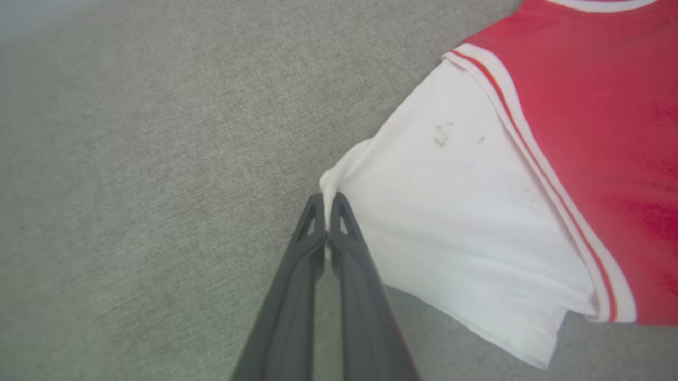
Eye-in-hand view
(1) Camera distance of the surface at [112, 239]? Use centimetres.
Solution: Maybe 12.6 centimetres.
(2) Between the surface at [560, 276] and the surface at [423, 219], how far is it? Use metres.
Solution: approx 0.070 metres
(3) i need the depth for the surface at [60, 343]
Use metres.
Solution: That's 0.113 metres.
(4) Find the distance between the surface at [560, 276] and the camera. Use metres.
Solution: Estimated at 0.117 metres.
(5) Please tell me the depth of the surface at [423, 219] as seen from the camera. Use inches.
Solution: Roughly 4.8 inches from the viewpoint.
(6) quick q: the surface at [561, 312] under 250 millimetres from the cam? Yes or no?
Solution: Yes.
